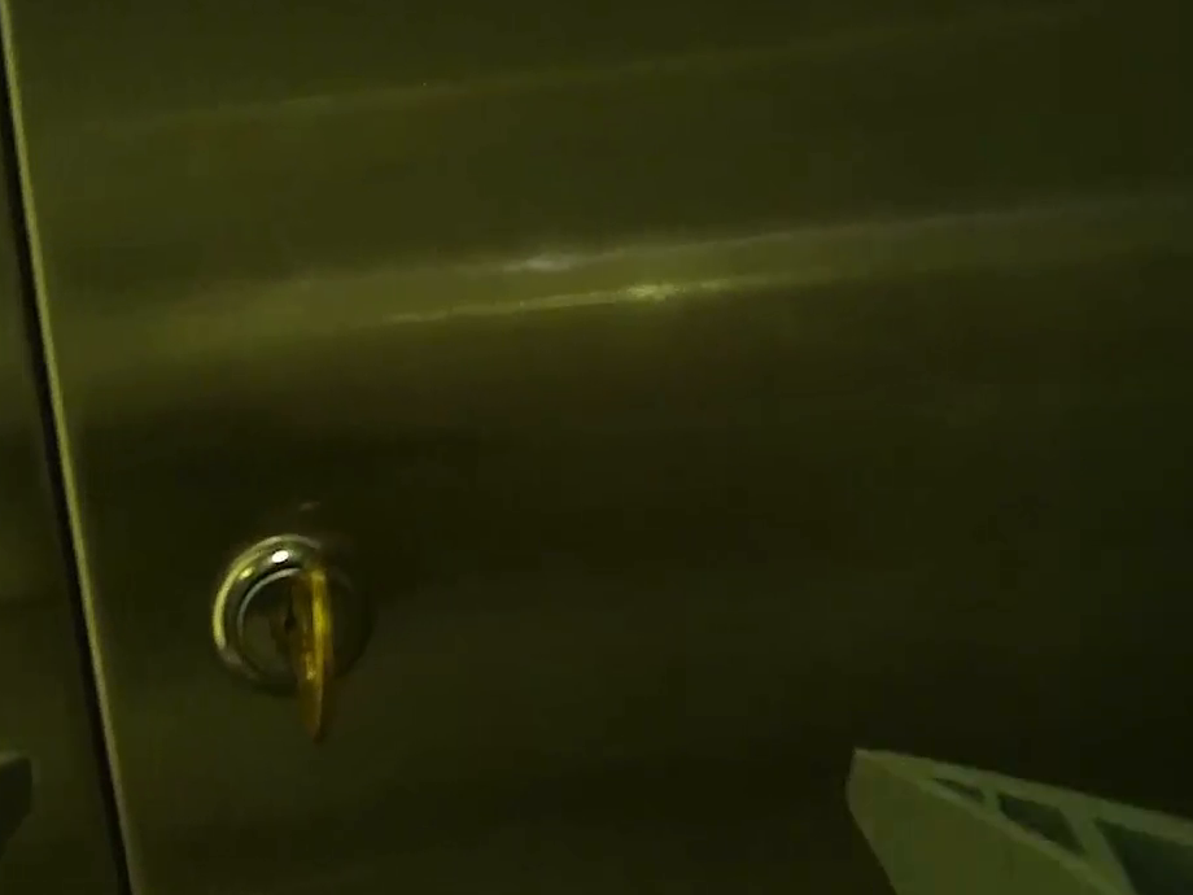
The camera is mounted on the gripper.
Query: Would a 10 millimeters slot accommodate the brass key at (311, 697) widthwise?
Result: No.
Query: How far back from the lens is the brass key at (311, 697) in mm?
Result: Around 171 millimeters.
